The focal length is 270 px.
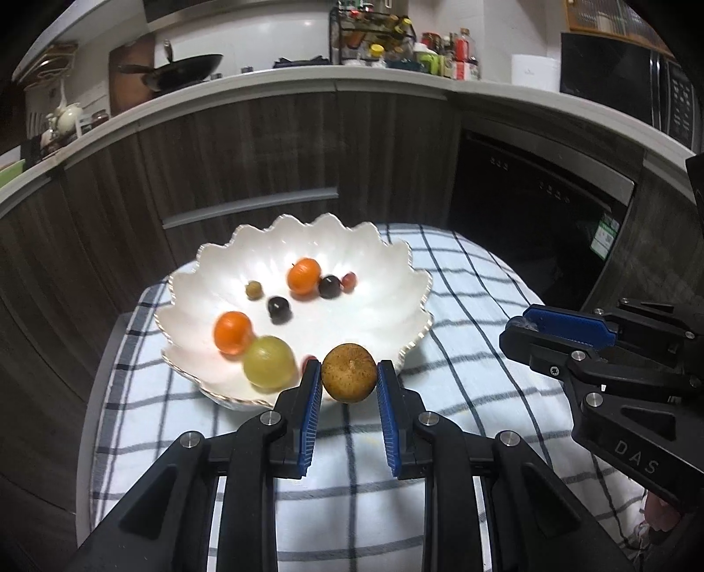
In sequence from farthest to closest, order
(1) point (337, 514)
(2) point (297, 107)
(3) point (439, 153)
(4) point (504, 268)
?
(3) point (439, 153) → (2) point (297, 107) → (4) point (504, 268) → (1) point (337, 514)

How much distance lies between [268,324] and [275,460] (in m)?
0.245

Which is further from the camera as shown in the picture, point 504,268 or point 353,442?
point 504,268

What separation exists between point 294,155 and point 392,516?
2.671ft

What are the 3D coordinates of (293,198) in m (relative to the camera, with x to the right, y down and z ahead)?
(-0.171, -0.311, 0.777)

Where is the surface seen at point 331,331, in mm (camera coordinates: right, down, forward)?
(-20, 35, 293)

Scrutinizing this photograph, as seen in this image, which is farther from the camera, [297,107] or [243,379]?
[297,107]

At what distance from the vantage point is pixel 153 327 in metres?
0.291

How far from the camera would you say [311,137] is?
2.190 ft

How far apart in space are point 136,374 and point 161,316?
0.095 m

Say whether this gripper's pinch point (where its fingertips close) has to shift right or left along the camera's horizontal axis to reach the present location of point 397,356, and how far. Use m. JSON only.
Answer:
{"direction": "right", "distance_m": 0.039}

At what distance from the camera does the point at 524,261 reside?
60.1 centimetres

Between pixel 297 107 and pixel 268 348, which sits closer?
pixel 268 348

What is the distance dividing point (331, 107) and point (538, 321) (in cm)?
75.5

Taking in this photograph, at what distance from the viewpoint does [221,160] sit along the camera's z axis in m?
0.638

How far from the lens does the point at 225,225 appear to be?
77.4cm

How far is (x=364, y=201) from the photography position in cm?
84.4

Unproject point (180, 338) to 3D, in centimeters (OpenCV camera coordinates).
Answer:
(-16.6, 3.8, 22.7)

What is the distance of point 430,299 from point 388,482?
0.743 feet

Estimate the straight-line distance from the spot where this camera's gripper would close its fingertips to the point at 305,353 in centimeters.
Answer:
14.8

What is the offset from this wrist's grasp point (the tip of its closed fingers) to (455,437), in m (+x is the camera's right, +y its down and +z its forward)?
(0.032, 0.007, -0.061)

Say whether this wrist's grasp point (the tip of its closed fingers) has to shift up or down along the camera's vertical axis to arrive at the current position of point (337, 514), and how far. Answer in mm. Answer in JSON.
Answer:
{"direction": "down", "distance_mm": 128}

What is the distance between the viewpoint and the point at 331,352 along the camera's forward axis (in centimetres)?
11.9

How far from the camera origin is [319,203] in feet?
2.669

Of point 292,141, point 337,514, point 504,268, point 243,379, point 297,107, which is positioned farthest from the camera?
point 292,141

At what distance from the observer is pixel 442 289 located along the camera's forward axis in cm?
35.2

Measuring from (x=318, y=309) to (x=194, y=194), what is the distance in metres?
0.653
